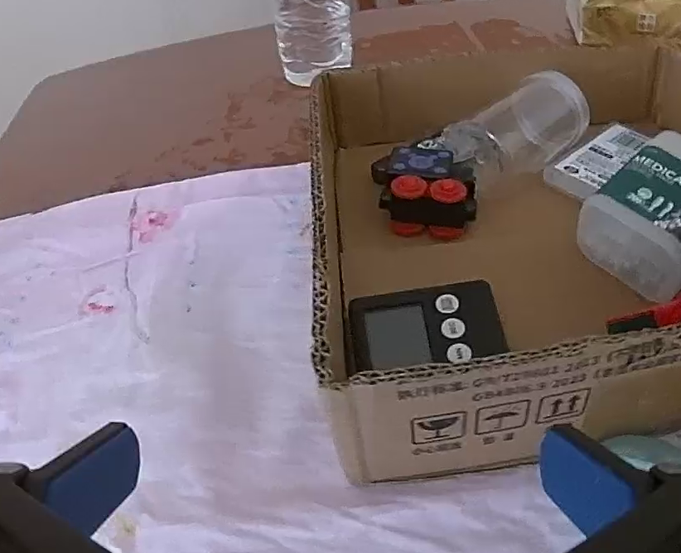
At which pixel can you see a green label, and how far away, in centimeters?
(650,216), 26.3 centimeters

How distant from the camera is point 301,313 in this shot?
32.6 centimetres

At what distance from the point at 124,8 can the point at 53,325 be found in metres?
1.088

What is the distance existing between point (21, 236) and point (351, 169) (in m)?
0.243

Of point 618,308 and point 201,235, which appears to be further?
point 201,235

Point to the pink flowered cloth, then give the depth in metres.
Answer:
(99, 324), 0.335 metres

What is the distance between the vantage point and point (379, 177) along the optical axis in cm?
34.8

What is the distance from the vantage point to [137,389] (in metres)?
0.297

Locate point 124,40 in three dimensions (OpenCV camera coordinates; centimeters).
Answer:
(-47.9, -52.5, 124.1)

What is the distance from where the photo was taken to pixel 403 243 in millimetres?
337

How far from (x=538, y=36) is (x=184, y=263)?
16.40 inches

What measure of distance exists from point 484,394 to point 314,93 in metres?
0.217

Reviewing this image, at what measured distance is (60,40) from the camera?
1213mm

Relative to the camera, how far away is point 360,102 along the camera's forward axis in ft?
1.282

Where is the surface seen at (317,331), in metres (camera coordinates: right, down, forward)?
(-0.008, 0.019, 0.215)

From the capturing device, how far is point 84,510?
0.108 meters

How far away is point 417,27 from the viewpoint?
1.929ft

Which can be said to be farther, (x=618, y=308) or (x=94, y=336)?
(x=94, y=336)

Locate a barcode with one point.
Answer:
(625, 140)

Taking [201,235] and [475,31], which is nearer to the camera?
[201,235]

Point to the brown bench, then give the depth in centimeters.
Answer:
[149, 117], 51.8 centimeters
